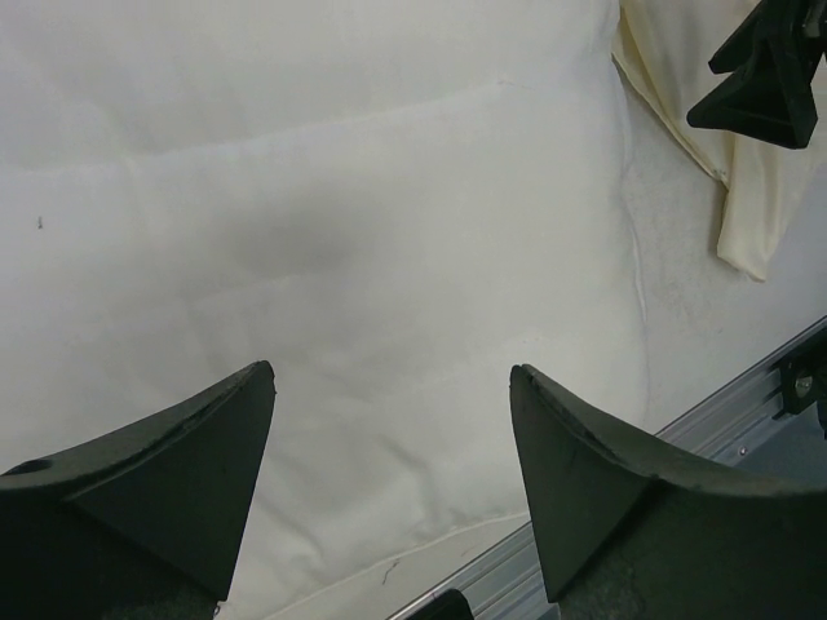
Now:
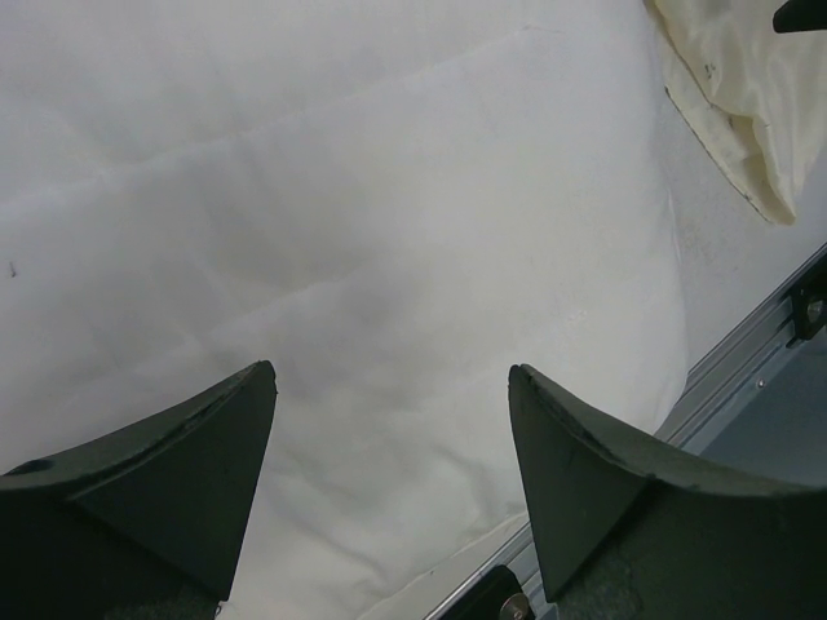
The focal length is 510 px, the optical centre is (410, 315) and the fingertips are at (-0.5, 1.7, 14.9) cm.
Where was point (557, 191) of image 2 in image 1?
[521, 225]
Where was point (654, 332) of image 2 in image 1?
[610, 366]
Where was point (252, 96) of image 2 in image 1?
[257, 111]
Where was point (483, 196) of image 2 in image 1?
[452, 221]
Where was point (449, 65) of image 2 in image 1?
[429, 105]
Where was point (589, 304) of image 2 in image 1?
[545, 330]
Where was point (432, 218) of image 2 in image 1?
[403, 234]
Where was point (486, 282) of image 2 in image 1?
[446, 296]
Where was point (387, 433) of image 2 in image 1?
[339, 418]
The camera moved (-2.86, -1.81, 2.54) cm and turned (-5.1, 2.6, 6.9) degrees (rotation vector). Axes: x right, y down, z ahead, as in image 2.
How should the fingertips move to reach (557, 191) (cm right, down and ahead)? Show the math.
Same point in image 1: (521, 225)
Lens distortion: small
With the camera's turn undone = (521, 225) rotated by (5.1, -2.6, -6.9) degrees = (485, 167)
Shift in x = 485 − 557 = -72 px
Pixels from centre = 485 − 410 = 75 px
Depth = (focal length × move right − pixels from centre × move ahead) / shift = (510 × (-2.86) − 75 × 2.54) / (-72) = (-1458.6 − 190.5) / (-72) = -1649.1 / (-72) = 22.9 cm
Right of the camera = (x − centre x) × depth / focal length = (557 − 410) × 22.9 / 510 = 6.6 cm
Down from the camera = (y − centre y) × depth / focal length = (191 − 315) × 22.9 / 510 = -5.6 cm
From the fingertips = (right, down, depth) − fingertips = (6.6, -5.6, 22.9) − (-0.5, 1.7, 14.9) = (7.1, -7.3, 8.0) cm
Between the fingers? no
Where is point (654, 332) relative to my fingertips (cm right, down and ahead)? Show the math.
Same point in image 1: (610, 366)
Lens distortion: small
With the camera's turn undone = (610, 366) rotated by (5.1, -2.6, -6.9) degrees = (585, 298)
Shift in x = 585 − 654 = -69 px
Pixels from centre = 585 − 410 = 175 px
Depth = (focal length × move right − pixels from centre × move ahead) / shift = (510 × (-2.86) − 175 × 2.54) / (-69) = (-1458.6 − 444.5) / (-69) = -1903.1 / (-69) = 27.6 cm
Right of the camera = (x − centre x) × depth / focal length = (654 − 410) × 27.6 / 510 = 13.2 cm
Down from the camera = (y − centre y) × depth / focal length = (332 − 315) × 27.6 / 510 = 0.9 cm
From the fingertips = (right, down, depth) − fingertips = (13.2, 0.9, 27.6) − (-0.5, 1.7, 14.9) = (13.7, -0.8, 12.7) cm
Between the fingers? no
